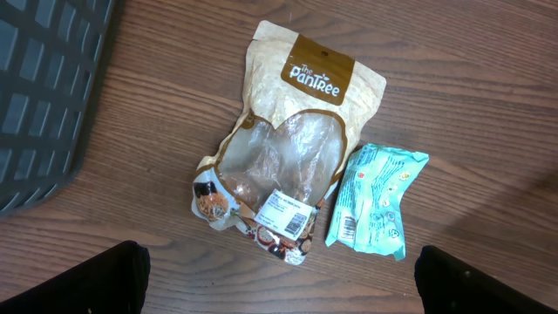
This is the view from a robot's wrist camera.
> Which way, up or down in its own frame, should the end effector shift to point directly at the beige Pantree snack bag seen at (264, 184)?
down
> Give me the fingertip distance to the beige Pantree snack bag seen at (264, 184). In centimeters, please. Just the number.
18.1
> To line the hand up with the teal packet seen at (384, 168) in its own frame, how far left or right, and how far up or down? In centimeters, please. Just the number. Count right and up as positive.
[10.6, -6.3]
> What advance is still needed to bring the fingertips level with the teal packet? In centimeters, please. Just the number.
18.1
